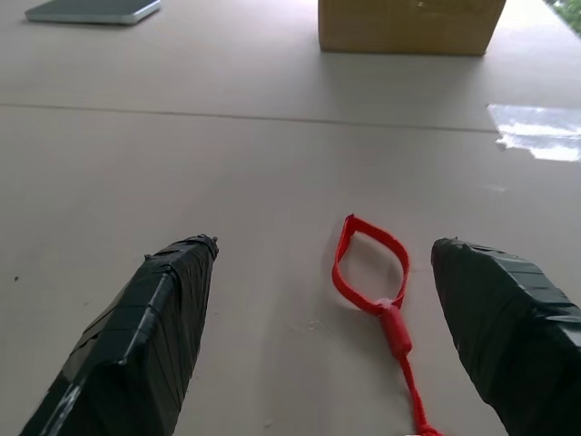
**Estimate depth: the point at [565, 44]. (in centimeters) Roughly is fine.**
About 35 centimeters

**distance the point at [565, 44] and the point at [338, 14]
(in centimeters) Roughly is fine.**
About 23 centimeters

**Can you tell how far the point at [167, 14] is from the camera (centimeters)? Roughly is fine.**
About 45 centimeters

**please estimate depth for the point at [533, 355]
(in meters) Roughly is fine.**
About 0.06 meters

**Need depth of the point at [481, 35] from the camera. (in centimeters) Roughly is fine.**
About 32 centimeters

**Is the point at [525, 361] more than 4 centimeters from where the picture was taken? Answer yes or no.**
Yes

